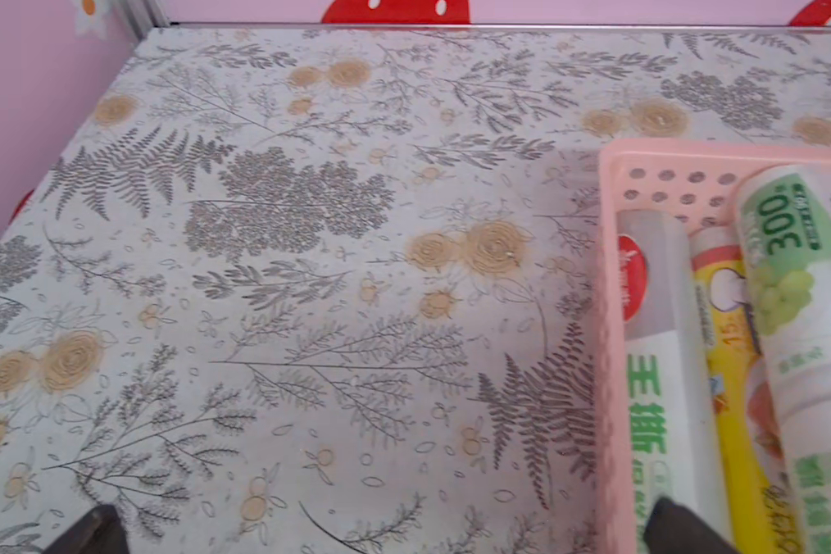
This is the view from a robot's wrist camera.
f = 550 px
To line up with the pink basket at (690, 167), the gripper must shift right.
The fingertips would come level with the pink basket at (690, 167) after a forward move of 20.7 centimetres.
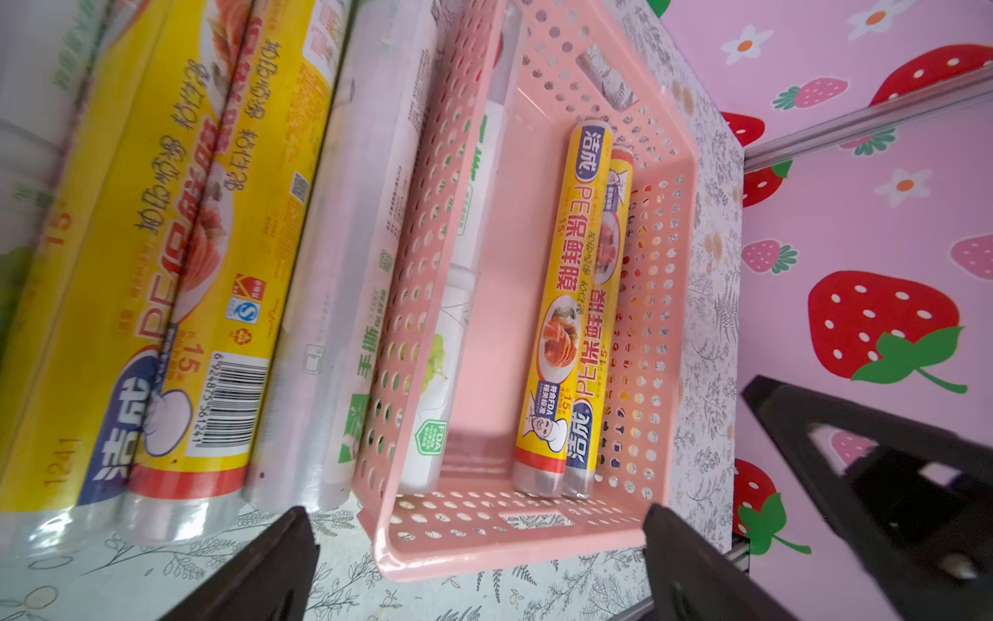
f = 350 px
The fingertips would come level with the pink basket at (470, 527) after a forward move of 5.7 centimetres.
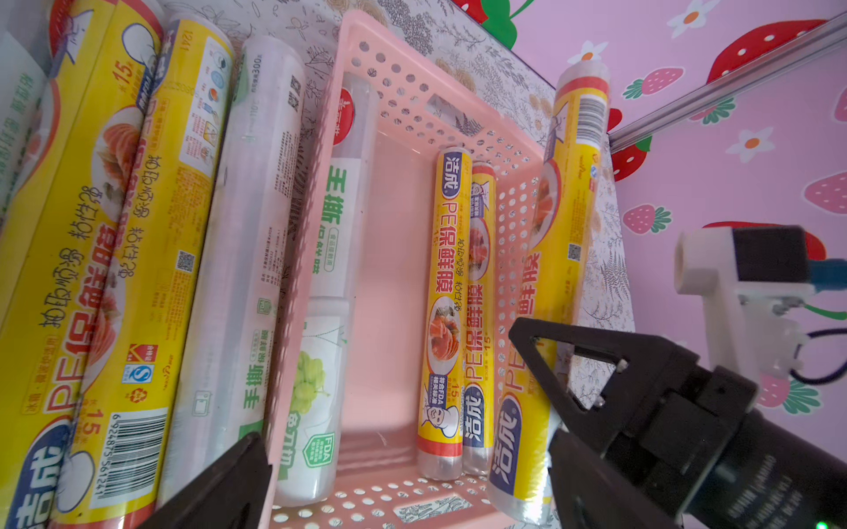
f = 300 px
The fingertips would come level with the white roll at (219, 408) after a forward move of 5.4 centimetres.
